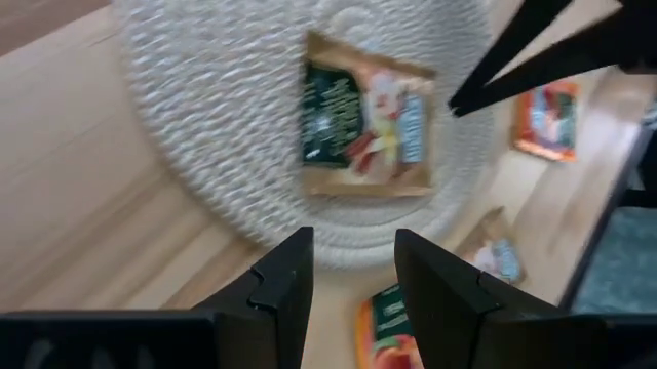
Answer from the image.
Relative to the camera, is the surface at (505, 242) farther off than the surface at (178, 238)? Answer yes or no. yes
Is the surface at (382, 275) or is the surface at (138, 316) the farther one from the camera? surface at (382, 275)
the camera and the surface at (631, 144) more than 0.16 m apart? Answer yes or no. yes
